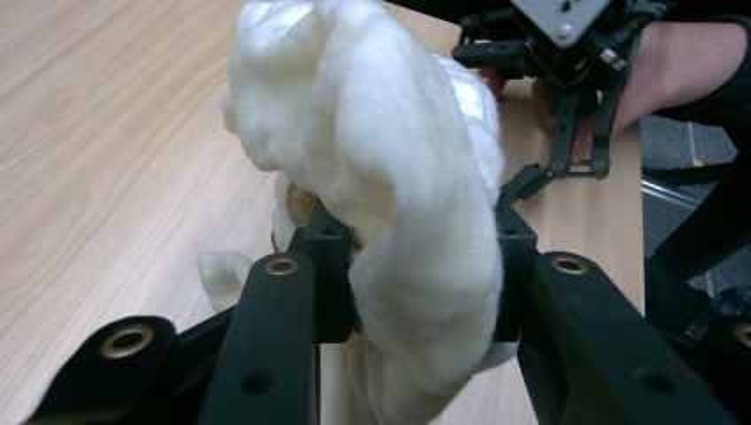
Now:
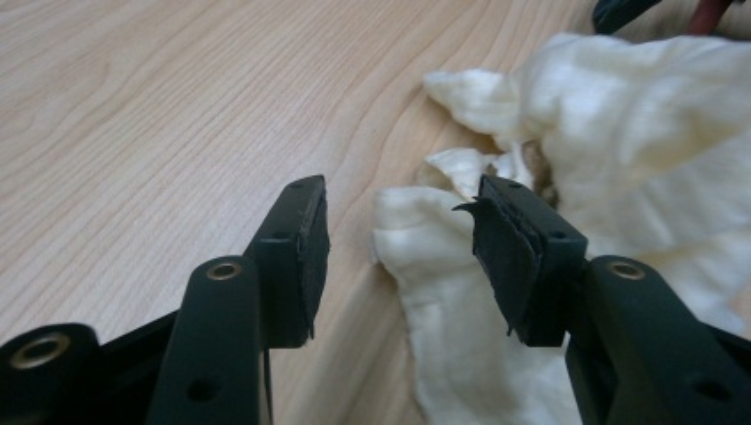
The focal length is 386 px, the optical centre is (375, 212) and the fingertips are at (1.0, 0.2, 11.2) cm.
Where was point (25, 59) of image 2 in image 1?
[25, 199]
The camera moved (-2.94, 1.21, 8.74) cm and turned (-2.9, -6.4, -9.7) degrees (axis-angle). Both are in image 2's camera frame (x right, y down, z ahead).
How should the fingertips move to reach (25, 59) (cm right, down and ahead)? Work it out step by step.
Match in image 1: (25, 199)
Lens distortion: small
Without the rotation = (25, 199) rotated by (2.9, 6.4, 9.7) degrees = (103, 131)
Shift in x = 103 − 25 = 78 px
Pixels from centre = 103 − 375 = -272 px
Depth = (focal length × move right − pixels from centre × move ahead) ÷ shift = (386 × (-2.94) − (-272) × 8.74) ÷ 78 = (-1134.84 − (-2377.28)) ÷ 78 = 1242.44 ÷ 78 = 15.9 cm
Right of the camera = (x − centre x) × depth ÷ focal length = (25 − 375) × 15.9 ÷ 386 = -14.4 cm
Down from the camera = (y − centre y) × depth ÷ focal length = (59 − 212) × 15.9 ÷ 386 = -6.3 cm
Offset = (right, down, depth) − fingertips = (-14.4, -6.3, 15.9) − (1.0, 0.2, 11.2) = (-15.4, -6.5, 4.7) cm
Between the fingers? no
